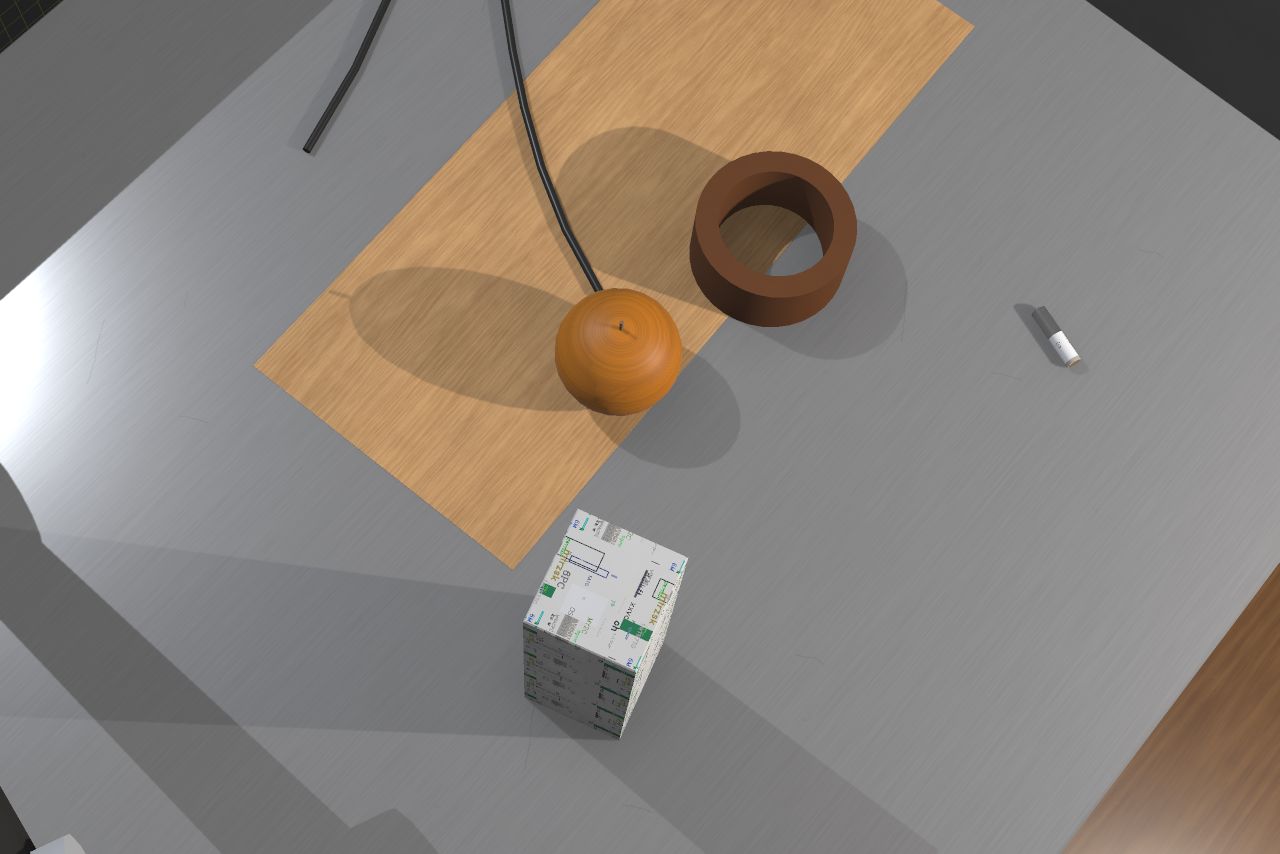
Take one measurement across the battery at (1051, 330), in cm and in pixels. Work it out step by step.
Real span ≈ 4.5 cm
Edges: (1036, 308), (1074, 363)
Span in pixels = √((1074 − 1036)² + (363 − 308)²) = 67 px
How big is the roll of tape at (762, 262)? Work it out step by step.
Real span ≈ 11.6 cm
Edges: (743, 322), (798, 156)
Span in pixels = √((798 − 743)² + (322 − 156)²) = 175 px
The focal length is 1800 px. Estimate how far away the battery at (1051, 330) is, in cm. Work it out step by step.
Distance = focal length × real span / span in pixels = 1800 × 4.5 / 67 = 120.9 cm
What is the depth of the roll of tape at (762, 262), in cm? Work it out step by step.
Distance = focal length × real span / span in pixels = 1800 × 11.6 / 175 = 119.3 cm
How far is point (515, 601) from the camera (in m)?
1.130
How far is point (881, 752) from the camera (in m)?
1.110
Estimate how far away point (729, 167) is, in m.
1.189
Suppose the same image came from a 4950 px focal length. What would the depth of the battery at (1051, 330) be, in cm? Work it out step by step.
Distance = focal length × real span / span in pixels = 4950 × 4.5 / 67 = 332.5 cm
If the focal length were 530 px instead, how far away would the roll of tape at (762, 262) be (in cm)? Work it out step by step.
Distance = focal length × real span / span in pixels = 530 × 11.6 / 175 = 35.1 cm
